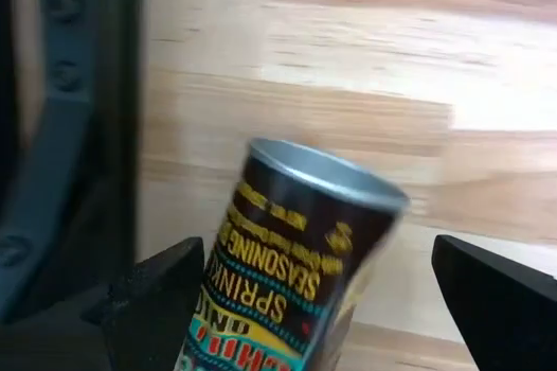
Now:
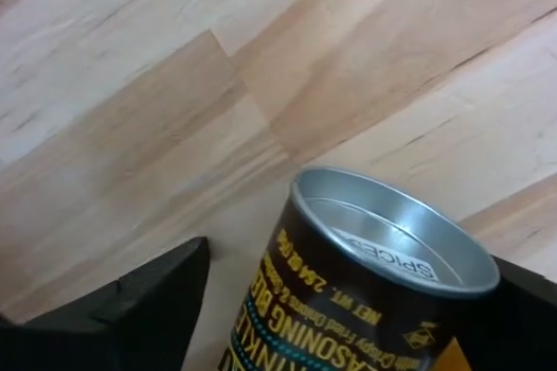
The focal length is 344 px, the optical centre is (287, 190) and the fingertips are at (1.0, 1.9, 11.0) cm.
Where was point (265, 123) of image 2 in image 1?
[432, 182]
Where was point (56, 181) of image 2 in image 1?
[274, 111]
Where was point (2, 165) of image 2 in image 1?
[256, 77]
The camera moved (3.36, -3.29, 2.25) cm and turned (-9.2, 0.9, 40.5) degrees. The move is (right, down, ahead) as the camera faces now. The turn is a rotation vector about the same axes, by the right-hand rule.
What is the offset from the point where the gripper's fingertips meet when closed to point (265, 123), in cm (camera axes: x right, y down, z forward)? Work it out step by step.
Same point in image 1: (432, 182)
Lens distortion: small
Corrected for the turn = (432, 182) rotated by (9.2, -0.9, -40.5) degrees = (371, 36)
Disparity in x = 371 − 265 = 106 px
Pixels from centre = 371 − 287 = 84 px
Depth = (focal length × move right − pixels from centre × move ahead) ÷ disparity = (344 × 3.36 − 84 × 2.25) ÷ 106 = (1155.84 − 189) ÷ 106 = 966.84 ÷ 106 = 9.1 cm
Right of the camera = (x − centre x) × depth ÷ focal length = (265 − 287) × 9.1 ÷ 344 = -0.6 cm
Down from the camera = (y − centre y) × depth ÷ focal length = (123 − 190) × 9.1 ÷ 344 = -1.8 cm
Offset = (right, down, depth) − fingertips = (-0.6, -1.8, 9.1) − (1.0, 1.9, 11.0) = (-1.6, -3.7, -1.9) cm
Between the fingers? no
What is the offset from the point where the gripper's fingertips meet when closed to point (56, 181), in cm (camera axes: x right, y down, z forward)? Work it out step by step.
Same point in image 1: (274, 111)
Lens distortion: small
Corrected for the turn = (274, 111) rotated by (9.2, -0.9, -40.5) degrees = (198, 86)
Disparity in x = 198 − 56 = 142 px
Pixels from centre = 198 − 287 = -89 px
Depth = (focal length × move right − pixels from centre × move ahead) ÷ disparity = (344 × 3.36 − (-89) × 2.25) ÷ 142 = (1155.84 − (-200.25)) ÷ 142 = 1356.09 ÷ 142 = 9.5 cm
Right of the camera = (x − centre x) × depth ÷ focal length = (56 − 287) × 9.5 ÷ 344 = -6.4 cm
Down from the camera = (y − centre y) × depth ÷ focal length = (181 − 190) × 9.5 ÷ 344 = -0.2 cm
Offset = (right, down, depth) − fingertips = (-6.4, -0.2, 9.5) − (1.0, 1.9, 11.0) = (-7.4, -2.1, -1.5) cm
Between the fingers? no
